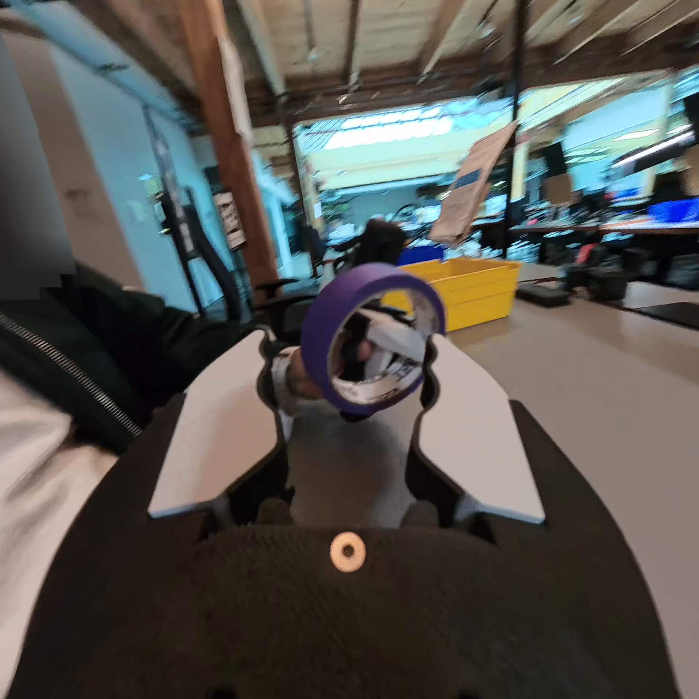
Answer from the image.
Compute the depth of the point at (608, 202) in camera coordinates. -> Roughly 181.5 centimeters from the viewpoint.
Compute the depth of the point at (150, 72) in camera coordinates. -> Roughly 415.4 centimeters from the viewpoint.
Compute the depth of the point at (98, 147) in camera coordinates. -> Roughly 320.1 centimeters from the viewpoint.
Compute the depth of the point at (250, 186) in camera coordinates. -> Roughly 168.7 centimeters from the viewpoint.
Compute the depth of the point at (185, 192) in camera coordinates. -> Roughly 487.6 centimeters from the viewpoint.
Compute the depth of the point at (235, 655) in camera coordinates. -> Roughly 4.0 centimeters from the viewpoint.
